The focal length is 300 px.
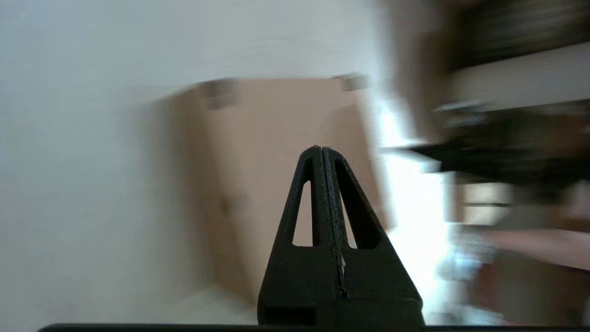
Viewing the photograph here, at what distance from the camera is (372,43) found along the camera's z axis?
694mm

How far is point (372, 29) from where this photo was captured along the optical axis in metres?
0.71

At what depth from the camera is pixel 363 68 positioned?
0.65 meters

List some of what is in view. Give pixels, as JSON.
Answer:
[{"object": "shoebox", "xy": [276, 138]}]

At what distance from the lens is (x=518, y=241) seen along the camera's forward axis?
2.792 ft

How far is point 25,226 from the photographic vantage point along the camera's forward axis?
0.787ft
